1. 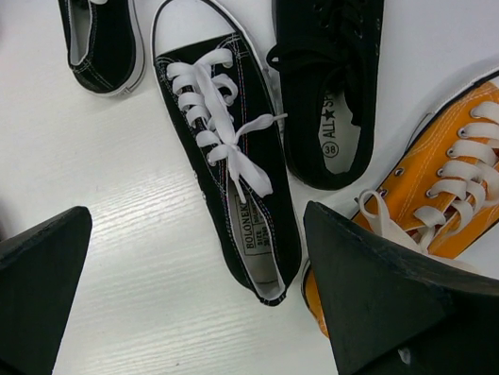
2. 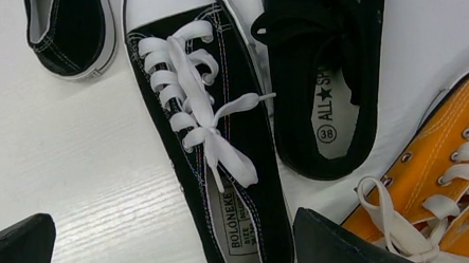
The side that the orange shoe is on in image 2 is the right.
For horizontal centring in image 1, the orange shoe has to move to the left.
